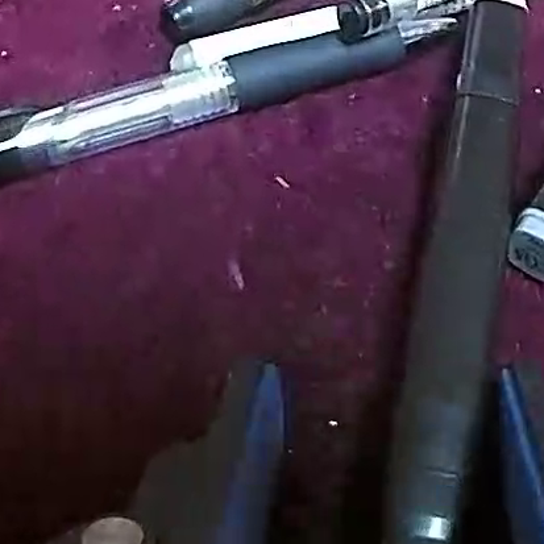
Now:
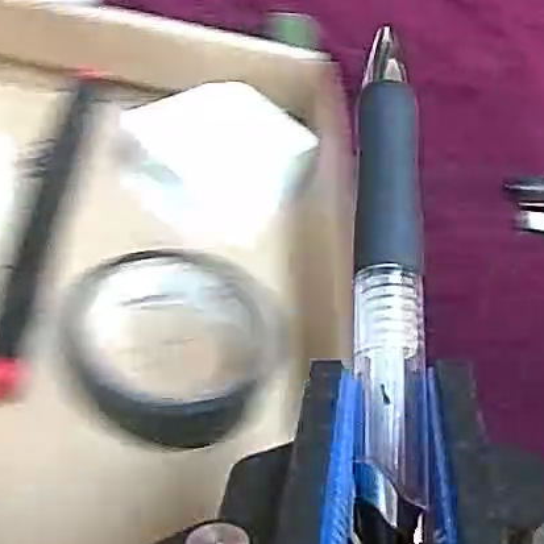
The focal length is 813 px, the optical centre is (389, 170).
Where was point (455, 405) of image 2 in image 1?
on the gripper
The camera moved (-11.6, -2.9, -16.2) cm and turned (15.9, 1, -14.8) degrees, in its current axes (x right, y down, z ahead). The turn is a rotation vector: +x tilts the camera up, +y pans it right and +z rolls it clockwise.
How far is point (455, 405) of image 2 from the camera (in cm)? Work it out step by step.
Match in image 1: it moves with the camera, so can't triangulate
Depth ≈ 10.2 cm
